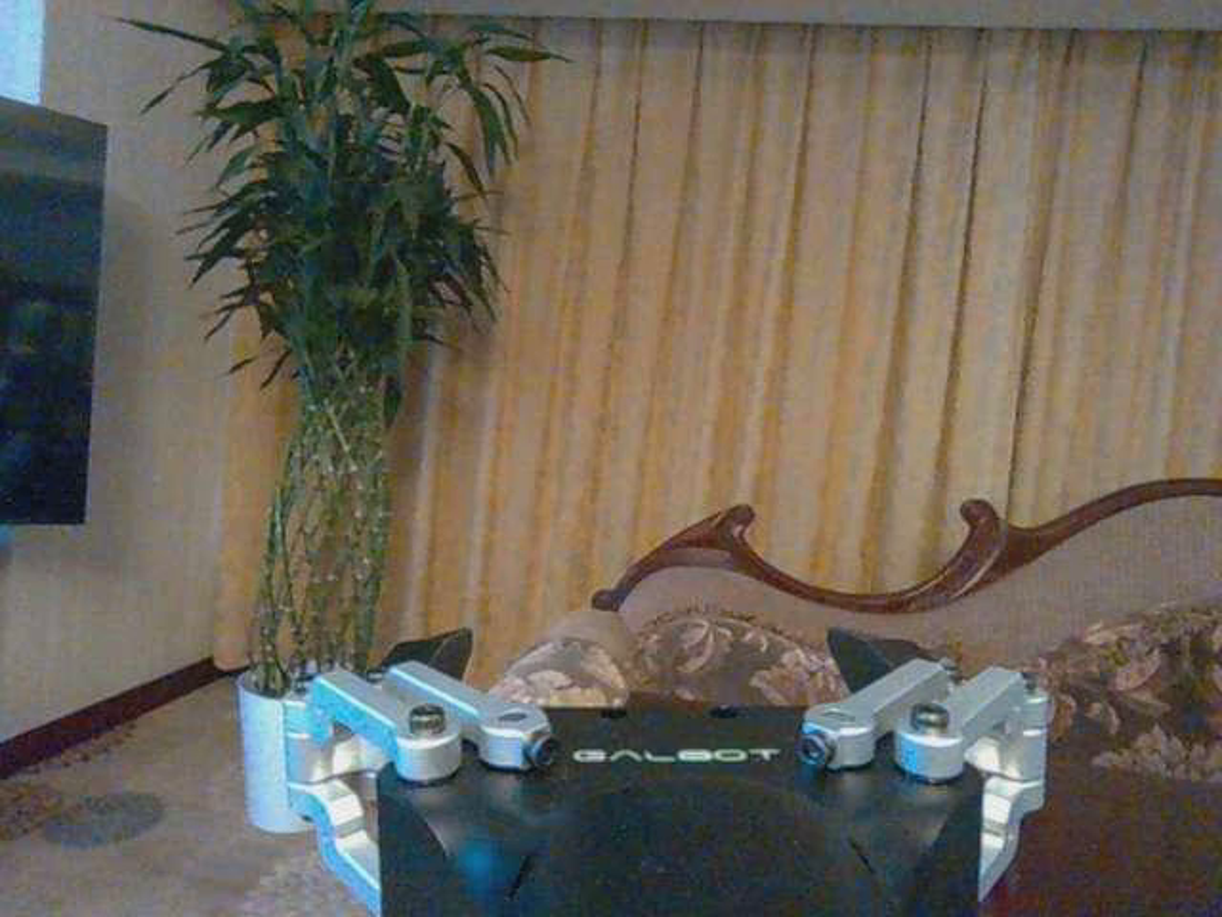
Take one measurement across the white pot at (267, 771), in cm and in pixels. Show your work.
Actual size ≈ 39.2 cm
Edge pixels: (246, 674), (281, 832)
Apparent size = sqrt((281 - 246)^2 + (832 - 674)^2) = 162 px
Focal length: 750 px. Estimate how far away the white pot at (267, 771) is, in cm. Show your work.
Distance = focal length * actual size / apparent size = 750 * 39.2 / 162 = 181.5 cm
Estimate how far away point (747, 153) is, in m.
2.35
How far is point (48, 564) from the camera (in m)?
2.03
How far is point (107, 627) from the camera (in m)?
2.25
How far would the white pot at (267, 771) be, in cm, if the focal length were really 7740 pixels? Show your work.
Distance = focal length * actual size / apparent size = 7740 * 39.2 / 162 = 1872.9 cm
